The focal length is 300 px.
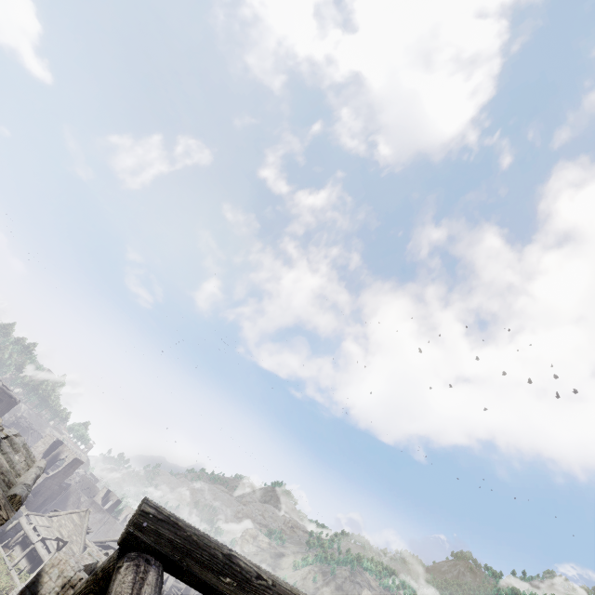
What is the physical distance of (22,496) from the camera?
8.77 m

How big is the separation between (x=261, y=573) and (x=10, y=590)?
135ft

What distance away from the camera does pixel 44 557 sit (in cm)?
2939

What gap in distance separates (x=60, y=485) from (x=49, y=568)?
5603 cm

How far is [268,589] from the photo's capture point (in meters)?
3.31

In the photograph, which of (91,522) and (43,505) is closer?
(43,505)

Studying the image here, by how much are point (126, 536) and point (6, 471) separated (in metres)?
11.3

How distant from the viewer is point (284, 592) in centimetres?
340

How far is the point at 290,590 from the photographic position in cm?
346

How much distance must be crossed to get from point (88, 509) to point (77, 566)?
2781cm

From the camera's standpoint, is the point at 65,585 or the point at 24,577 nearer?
the point at 65,585

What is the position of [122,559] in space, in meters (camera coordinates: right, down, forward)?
(-1.68, 2.51, 2.86)

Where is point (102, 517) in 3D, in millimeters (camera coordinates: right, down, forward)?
(-49347, 55707, 75375)

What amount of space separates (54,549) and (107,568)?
42.7 metres

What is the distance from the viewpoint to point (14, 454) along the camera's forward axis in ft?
42.6

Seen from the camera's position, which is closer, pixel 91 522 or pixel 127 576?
pixel 127 576

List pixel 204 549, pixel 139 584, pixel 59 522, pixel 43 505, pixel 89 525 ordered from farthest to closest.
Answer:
pixel 89 525
pixel 43 505
pixel 59 522
pixel 204 549
pixel 139 584

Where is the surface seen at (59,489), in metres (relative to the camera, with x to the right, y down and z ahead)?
(-43.51, 35.03, 54.28)

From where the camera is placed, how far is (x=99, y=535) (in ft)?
240

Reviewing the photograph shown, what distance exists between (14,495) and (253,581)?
9.66 meters

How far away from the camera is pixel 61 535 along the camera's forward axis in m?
33.0

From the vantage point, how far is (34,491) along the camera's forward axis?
4709 cm

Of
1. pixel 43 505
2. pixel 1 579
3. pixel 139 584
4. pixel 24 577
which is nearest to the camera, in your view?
pixel 139 584
